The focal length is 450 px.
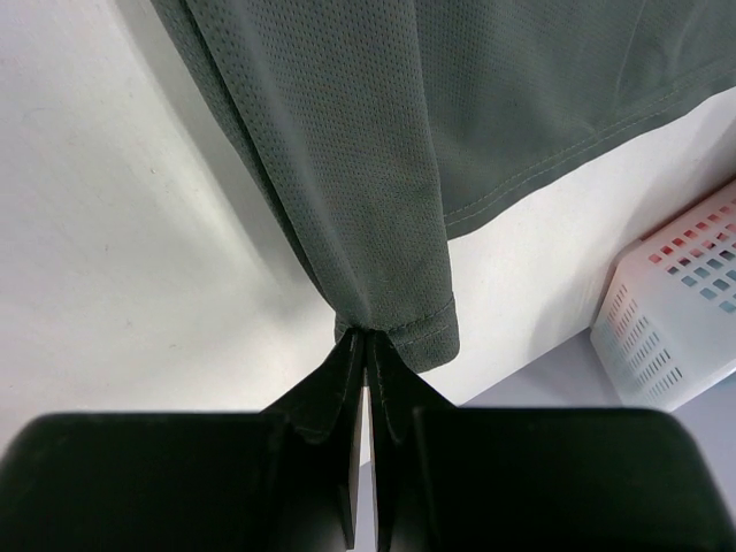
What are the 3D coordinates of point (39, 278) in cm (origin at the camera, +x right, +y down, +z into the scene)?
(-8.6, 0.1, 11.9)

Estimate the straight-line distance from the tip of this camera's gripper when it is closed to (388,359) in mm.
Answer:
40

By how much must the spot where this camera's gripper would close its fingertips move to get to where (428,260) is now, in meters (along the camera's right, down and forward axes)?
(0.022, -0.025, 0.006)

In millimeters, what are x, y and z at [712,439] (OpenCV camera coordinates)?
(356, 169, 458)

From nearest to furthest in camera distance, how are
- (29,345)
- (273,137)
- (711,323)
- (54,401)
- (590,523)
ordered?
(590,523)
(273,137)
(29,345)
(54,401)
(711,323)

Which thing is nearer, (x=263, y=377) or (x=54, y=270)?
(x=54, y=270)

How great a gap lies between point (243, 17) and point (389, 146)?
5.2 cm

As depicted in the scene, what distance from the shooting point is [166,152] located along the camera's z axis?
0.111 meters

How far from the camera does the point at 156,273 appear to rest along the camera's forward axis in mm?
138

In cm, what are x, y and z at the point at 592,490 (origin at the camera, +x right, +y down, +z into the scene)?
(1.5, 1.4, 2.9)

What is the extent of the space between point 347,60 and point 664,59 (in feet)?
0.496

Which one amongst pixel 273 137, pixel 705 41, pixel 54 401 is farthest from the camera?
pixel 705 41

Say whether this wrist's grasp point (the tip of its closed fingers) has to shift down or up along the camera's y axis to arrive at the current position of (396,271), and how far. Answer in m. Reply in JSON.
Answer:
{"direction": "up", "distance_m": 0.022}

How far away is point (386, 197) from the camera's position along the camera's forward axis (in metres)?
0.140

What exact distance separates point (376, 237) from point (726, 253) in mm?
287

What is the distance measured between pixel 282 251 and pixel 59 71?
0.083 metres

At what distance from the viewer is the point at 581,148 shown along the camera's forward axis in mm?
198

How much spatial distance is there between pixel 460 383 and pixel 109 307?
1.017 ft

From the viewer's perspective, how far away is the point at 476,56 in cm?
13.2

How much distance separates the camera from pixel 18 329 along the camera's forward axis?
12.7 centimetres

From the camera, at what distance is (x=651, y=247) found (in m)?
0.328

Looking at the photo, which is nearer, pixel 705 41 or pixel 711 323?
pixel 705 41

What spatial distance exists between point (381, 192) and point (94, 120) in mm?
76

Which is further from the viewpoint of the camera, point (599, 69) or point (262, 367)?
point (262, 367)

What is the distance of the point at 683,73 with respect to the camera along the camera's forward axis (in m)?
0.198

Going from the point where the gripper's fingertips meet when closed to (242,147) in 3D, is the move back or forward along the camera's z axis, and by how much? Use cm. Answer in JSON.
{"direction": "back", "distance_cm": 3.8}

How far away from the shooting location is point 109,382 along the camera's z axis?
0.536 ft
